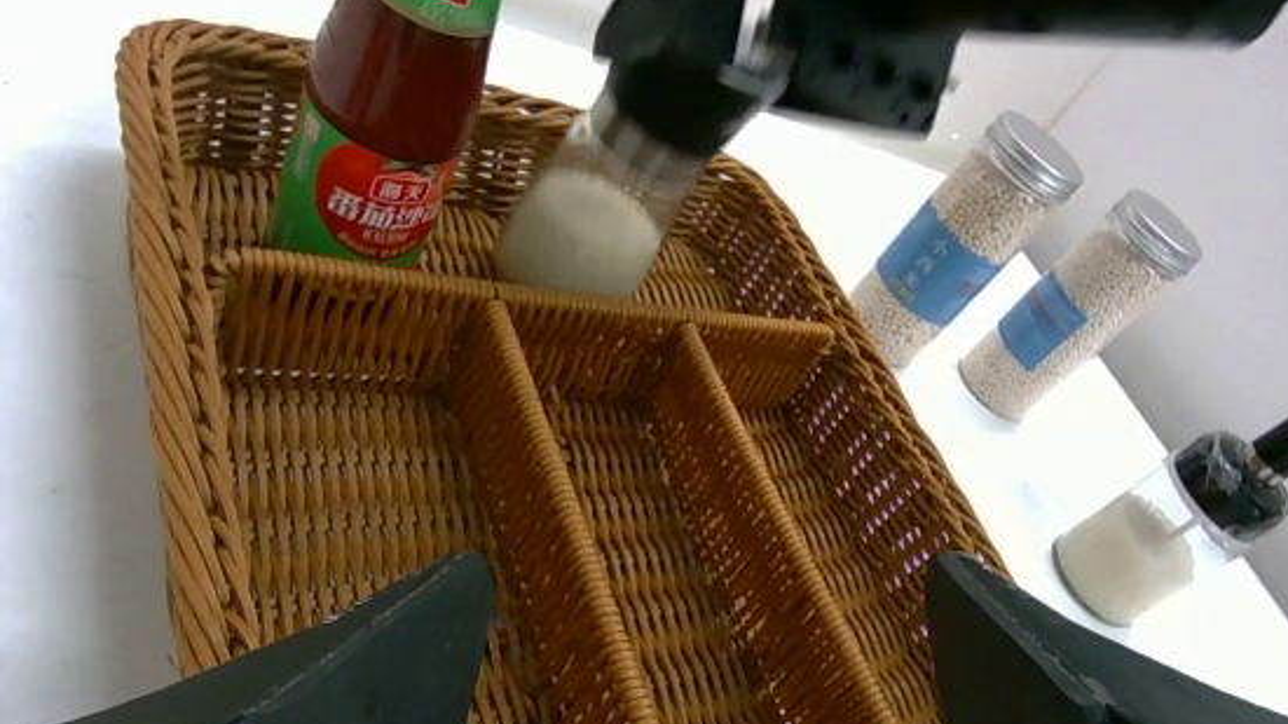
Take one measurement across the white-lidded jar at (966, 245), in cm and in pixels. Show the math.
True size ≈ 5.6 cm
Edges: (923, 204), (996, 273)
Size in the image = sqrt((996 - 923)^2 + (273 - 204)^2) = 100 px
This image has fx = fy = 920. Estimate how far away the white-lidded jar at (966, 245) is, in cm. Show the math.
Distance = focal length * true size / size in the image = 920 * 5.6 / 100 = 51.5 cm
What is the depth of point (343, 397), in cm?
32.2
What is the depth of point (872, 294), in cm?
54.0
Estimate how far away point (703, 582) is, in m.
0.359
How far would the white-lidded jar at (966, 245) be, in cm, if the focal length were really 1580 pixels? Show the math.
Distance = focal length * true size / size in the image = 1580 * 5.6 / 100 = 88.5 cm
